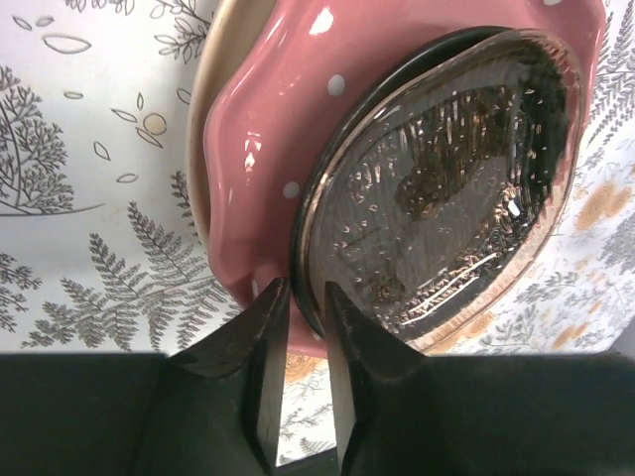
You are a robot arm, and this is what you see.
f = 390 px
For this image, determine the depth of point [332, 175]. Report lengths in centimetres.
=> 12.9 centimetres
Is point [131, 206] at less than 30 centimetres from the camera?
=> yep
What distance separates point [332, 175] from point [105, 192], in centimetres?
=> 7.9 centimetres
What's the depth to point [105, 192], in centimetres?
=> 13.5 centimetres
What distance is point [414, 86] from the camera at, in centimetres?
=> 12.6 centimetres
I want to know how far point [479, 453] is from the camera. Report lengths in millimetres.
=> 29 millimetres
